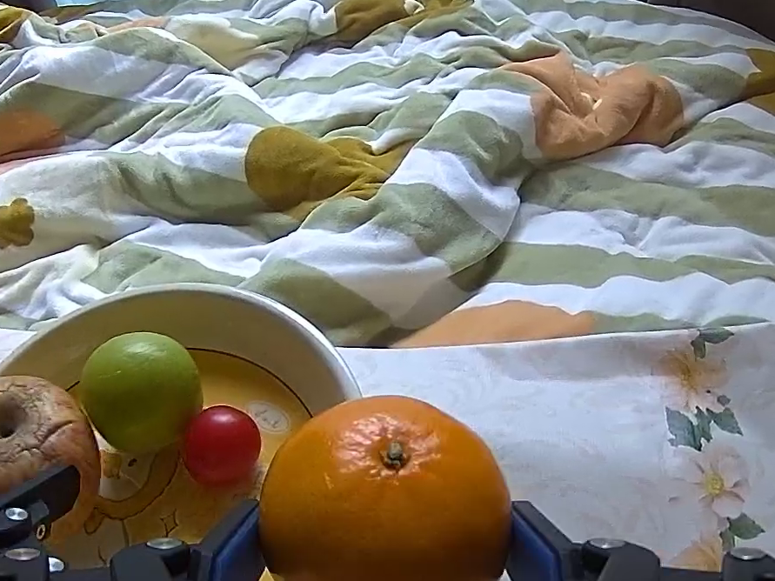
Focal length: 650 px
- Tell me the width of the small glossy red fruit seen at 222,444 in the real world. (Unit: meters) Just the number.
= 0.031
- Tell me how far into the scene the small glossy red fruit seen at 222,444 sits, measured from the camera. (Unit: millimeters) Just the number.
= 242
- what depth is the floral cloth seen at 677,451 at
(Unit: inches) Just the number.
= 9.8
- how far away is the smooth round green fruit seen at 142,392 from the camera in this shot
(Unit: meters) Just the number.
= 0.237
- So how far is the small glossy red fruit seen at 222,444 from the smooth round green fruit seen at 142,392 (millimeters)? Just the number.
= 37
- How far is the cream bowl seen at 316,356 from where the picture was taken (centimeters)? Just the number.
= 25.8
